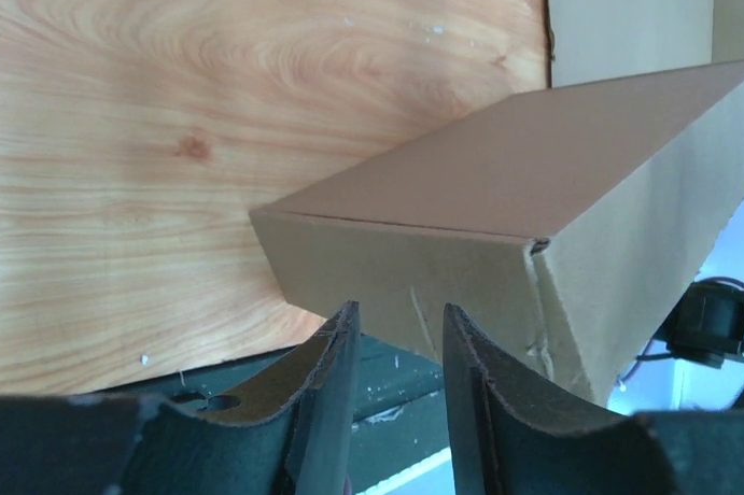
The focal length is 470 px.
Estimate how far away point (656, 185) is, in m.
0.172
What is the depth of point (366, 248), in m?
0.188
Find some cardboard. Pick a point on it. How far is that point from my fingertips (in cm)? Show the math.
Where the fingertips would meet: at (400, 308), depth ≈ 14.9 cm
Cardboard: at (539, 216), depth ≈ 14.3 cm
Forward = object depth - fingertip depth = 14.3 - 14.9 = -0.6 cm
Right of the fingertips ≈ 4.3 cm
Down from the fingertips ≈ -2.9 cm
Straight-line distance = √(forward² + right² + down²) = √((-0.6)² + 4.3² + (-2.9)²) = 5.2 cm
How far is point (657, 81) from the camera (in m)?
0.286
